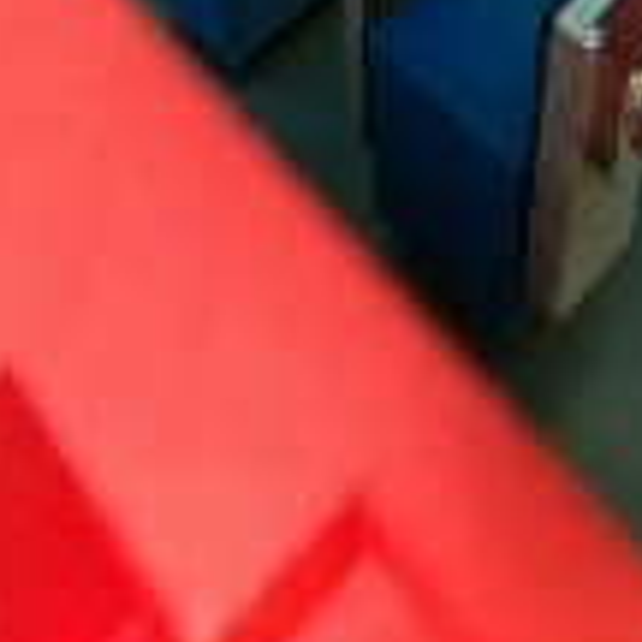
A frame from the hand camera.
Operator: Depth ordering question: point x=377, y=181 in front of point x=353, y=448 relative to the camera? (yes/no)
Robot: No.
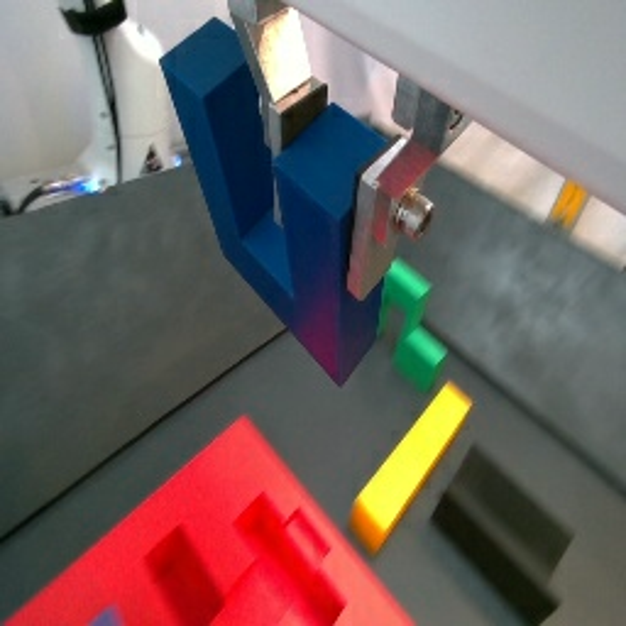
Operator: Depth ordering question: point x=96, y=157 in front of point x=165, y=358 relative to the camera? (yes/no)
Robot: No.
